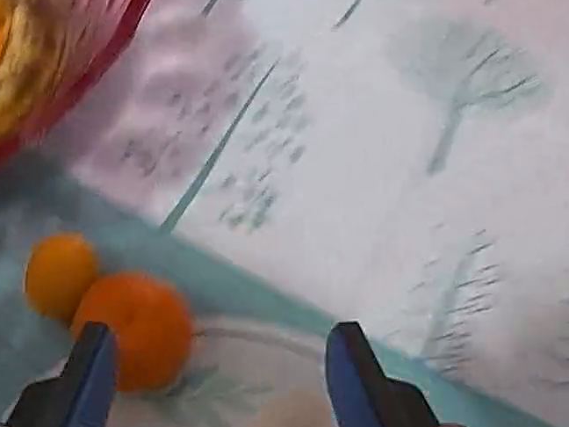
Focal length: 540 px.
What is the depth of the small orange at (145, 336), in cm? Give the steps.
Actual span ≈ 4.8 cm
Opposite edges: (98, 279), (178, 376)
Span in pixels = √((178 - 98)² + (376 - 279)²) = 126 px
Distance from the camera = focal length × actual span / span in pixels = 540 × 4.8 / 126 = 20.6 cm
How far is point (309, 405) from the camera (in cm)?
19.8
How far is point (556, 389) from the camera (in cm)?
18.5
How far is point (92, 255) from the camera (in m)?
0.222
